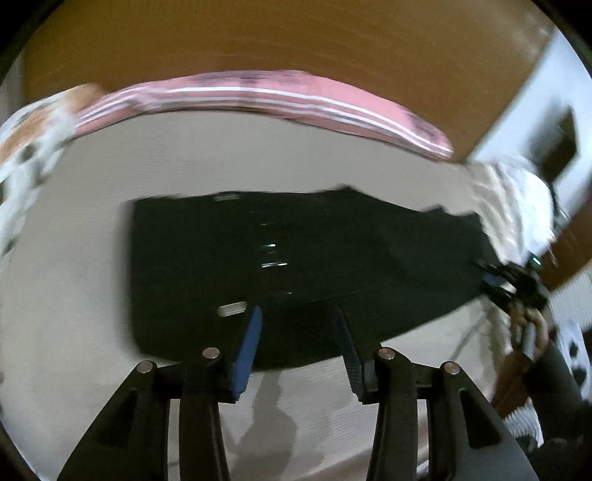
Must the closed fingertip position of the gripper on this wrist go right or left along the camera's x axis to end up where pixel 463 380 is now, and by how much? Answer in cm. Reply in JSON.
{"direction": "right", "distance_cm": 6.0}

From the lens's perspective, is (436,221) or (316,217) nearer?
(316,217)

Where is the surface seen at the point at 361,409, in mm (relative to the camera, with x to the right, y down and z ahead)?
(63, 157, 175)

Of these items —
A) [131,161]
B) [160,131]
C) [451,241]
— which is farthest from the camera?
[451,241]

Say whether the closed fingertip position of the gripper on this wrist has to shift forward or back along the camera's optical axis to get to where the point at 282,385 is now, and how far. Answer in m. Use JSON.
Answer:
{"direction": "forward", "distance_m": 0.040}

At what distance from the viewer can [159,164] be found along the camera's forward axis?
26.3 centimetres

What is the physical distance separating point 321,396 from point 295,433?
43 millimetres

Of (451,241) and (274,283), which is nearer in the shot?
(274,283)

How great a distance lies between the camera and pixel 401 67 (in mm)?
471

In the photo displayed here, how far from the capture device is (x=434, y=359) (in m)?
0.229

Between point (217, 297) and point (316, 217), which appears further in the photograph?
point (316, 217)

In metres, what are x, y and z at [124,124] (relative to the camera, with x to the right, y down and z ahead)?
(-0.327, -0.236, 0.288)

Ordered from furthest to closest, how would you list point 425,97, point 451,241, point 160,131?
point 425,97 > point 451,241 > point 160,131

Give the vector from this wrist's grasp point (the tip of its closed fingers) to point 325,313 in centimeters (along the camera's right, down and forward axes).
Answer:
(2.8, 2.8, 8.5)

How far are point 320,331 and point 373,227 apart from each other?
166 mm

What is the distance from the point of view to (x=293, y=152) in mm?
368

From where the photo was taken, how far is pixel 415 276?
0.291m

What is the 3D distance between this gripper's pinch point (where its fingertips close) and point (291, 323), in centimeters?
7.6

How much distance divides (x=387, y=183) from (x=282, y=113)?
10.44 inches

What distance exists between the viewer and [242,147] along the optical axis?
0.334 meters

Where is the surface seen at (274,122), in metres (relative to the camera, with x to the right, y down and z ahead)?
(-0.045, -0.260, 0.413)

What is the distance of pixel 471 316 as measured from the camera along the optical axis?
0.969 feet

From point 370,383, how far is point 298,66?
26.94 inches

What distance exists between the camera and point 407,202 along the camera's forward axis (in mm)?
411

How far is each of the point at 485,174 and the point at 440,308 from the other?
3.289ft

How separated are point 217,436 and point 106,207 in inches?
11.19

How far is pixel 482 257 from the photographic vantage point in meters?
0.408
